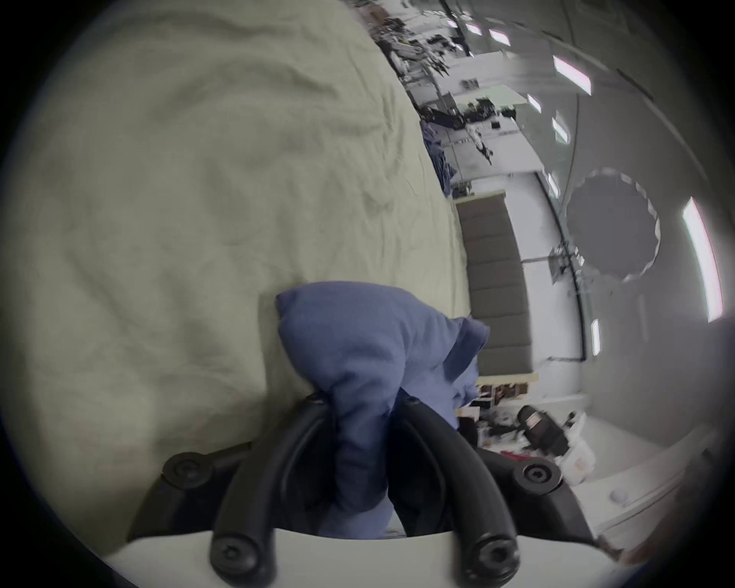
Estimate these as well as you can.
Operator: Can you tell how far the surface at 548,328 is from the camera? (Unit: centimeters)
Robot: About 492.7cm.
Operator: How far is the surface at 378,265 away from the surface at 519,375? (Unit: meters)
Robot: About 1.164m.
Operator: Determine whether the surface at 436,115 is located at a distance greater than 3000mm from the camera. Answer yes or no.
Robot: No.
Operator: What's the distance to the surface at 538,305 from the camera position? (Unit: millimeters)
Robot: About 5246mm.
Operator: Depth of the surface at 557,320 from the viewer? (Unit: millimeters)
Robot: About 4837mm.
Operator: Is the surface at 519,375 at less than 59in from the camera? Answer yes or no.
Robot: Yes.
